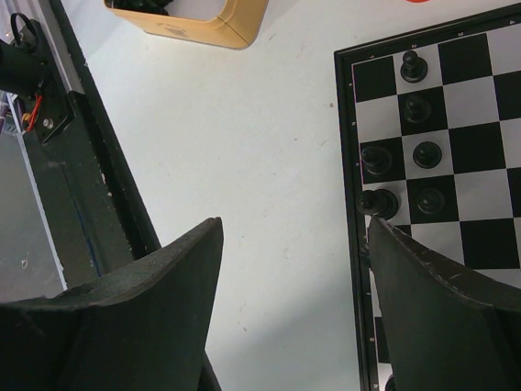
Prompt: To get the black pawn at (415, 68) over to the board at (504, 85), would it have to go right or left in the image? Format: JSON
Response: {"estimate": "right"}

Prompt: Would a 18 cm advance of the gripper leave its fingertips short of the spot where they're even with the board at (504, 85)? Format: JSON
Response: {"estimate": false}

